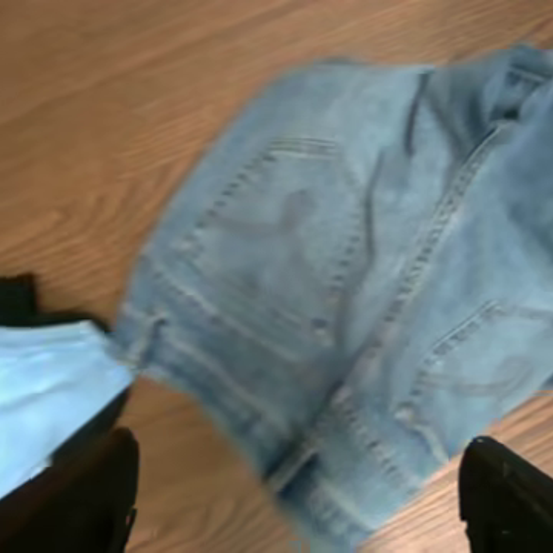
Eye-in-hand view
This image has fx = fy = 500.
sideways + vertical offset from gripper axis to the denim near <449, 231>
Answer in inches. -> 4.8 in right / 3.0 in down.
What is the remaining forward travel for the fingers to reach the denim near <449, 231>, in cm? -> Approximately 32.0 cm.
